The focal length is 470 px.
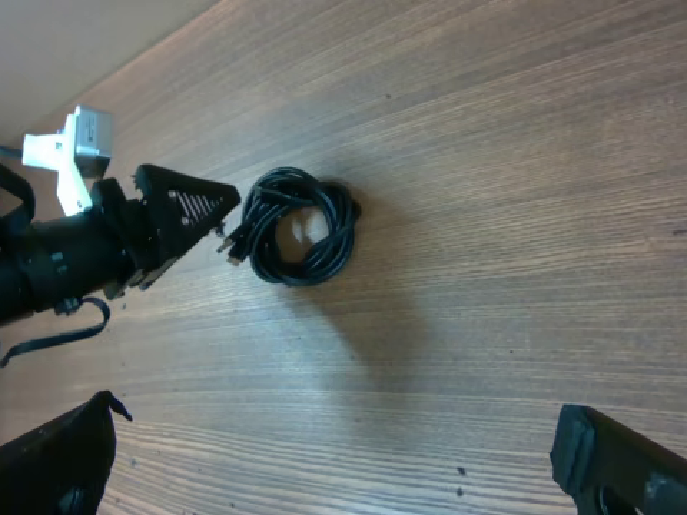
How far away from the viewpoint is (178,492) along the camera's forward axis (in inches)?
19.24

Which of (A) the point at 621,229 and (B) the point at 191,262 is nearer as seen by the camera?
(A) the point at 621,229

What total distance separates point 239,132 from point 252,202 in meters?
0.118

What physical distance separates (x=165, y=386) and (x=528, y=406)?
394mm

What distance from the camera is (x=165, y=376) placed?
1.731 feet

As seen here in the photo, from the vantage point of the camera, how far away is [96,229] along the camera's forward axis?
12.21 inches

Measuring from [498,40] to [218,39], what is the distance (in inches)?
13.94

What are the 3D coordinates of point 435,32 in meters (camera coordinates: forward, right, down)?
(0.389, 0.078, -0.190)

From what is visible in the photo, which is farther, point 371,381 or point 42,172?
point 42,172

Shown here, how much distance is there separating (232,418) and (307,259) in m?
0.183

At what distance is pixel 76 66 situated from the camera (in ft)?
2.261

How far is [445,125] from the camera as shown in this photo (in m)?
0.373

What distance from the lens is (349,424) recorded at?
38.4cm

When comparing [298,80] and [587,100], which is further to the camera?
[298,80]

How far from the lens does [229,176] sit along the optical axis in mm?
513

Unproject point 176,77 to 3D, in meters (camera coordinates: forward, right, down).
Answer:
(0.600, -0.217, -0.234)

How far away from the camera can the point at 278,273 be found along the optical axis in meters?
0.417

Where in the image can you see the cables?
[301, 228]
